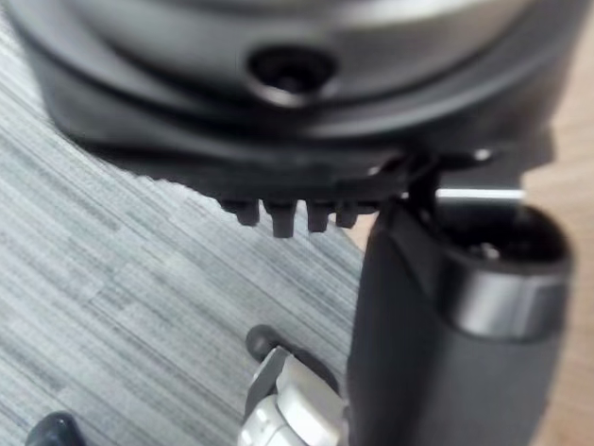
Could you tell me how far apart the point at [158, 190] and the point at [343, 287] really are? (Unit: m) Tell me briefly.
Roughly 0.395m in a straight line.

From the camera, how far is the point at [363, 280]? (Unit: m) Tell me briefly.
The depth is 0.068m.

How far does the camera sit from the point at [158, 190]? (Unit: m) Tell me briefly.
Around 0.535m.

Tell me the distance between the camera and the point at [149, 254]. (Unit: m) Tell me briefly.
Close to 0.510m.

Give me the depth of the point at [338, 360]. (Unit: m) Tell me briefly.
The camera is 0.515m from the point at [338, 360].

